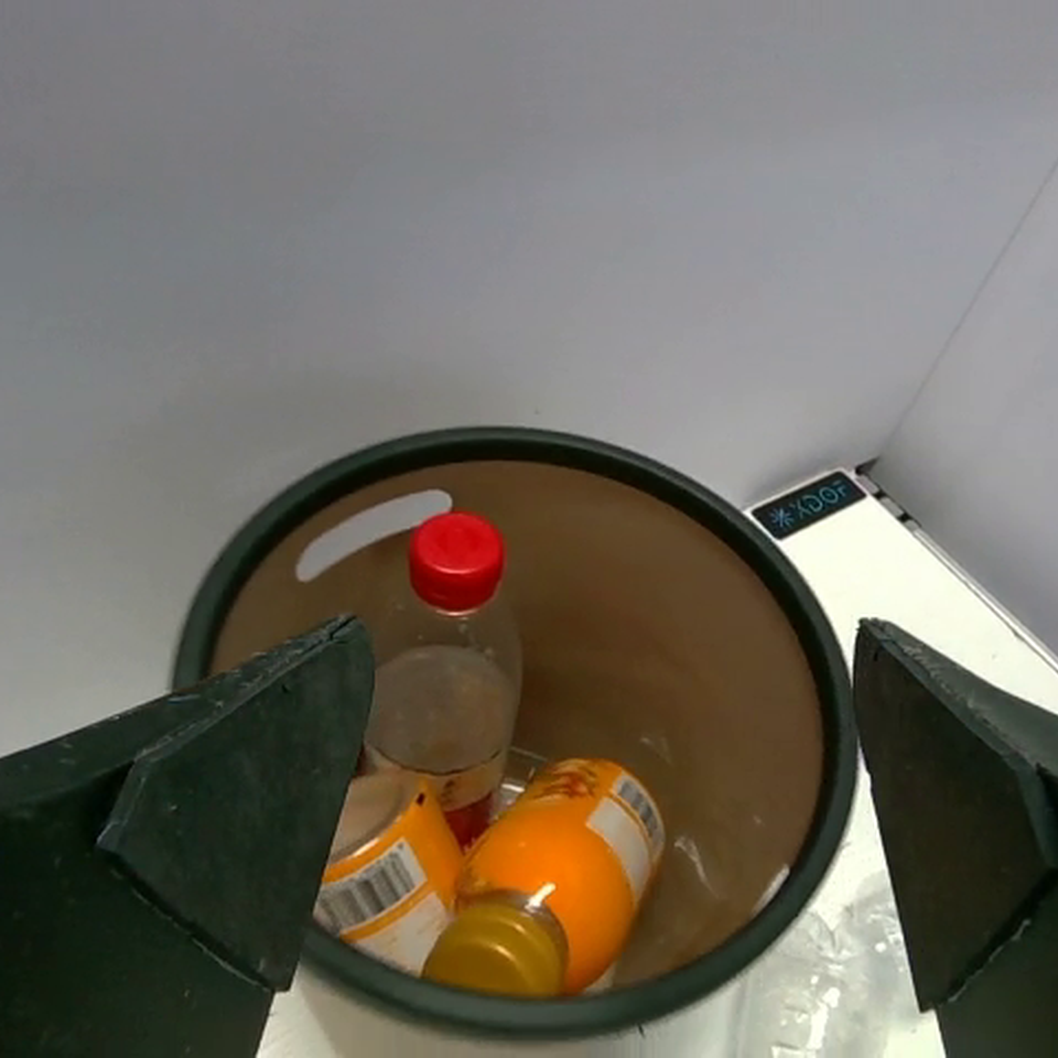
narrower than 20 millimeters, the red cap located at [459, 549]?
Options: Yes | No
No
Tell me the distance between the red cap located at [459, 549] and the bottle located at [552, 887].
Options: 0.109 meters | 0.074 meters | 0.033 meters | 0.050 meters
0.109 meters
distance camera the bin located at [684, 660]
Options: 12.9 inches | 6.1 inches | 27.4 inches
12.9 inches
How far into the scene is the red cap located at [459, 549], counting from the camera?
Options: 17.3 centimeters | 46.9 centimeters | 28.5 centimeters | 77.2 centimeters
28.5 centimeters
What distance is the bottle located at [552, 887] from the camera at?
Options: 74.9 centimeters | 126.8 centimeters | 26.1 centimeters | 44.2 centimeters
26.1 centimeters
